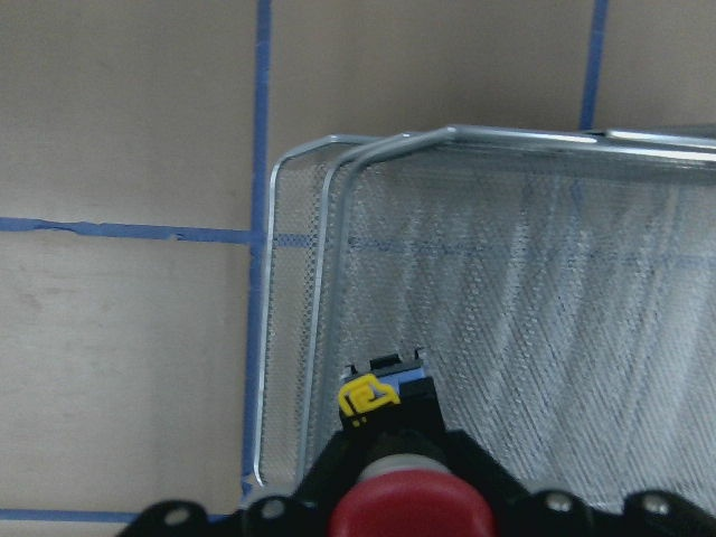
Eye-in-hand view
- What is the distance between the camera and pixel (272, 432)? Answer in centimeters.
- 42.1 centimeters
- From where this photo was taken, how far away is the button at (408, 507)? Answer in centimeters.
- 12.1 centimeters
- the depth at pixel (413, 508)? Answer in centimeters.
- 12.0 centimeters
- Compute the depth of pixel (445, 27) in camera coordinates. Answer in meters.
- 0.363 meters
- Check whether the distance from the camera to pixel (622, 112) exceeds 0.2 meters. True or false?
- true
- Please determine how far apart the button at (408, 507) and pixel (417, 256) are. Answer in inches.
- 10.7 inches
